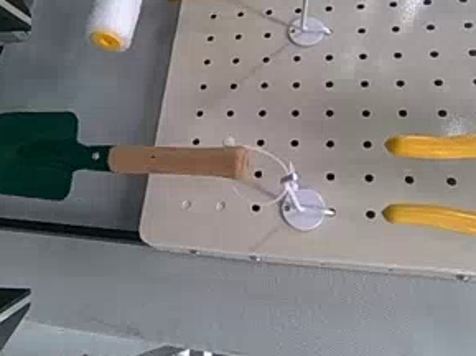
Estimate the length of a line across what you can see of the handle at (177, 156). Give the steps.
Physical size: about 1.6 cm
Edge pixels: (177, 147), (177, 173)
Size in the image = 173 - 147 = 26 px
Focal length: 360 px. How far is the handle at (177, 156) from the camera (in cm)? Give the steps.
Distance from the camera = focal length * physical size / size in the image = 360 * 1.6 / 26 = 22.2 cm
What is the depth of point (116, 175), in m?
0.363
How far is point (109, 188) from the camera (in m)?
0.359
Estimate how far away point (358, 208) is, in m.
0.274
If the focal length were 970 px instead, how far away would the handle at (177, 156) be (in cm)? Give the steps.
Distance from the camera = focal length * physical size / size in the image = 970 * 1.6 / 26 = 59.7 cm
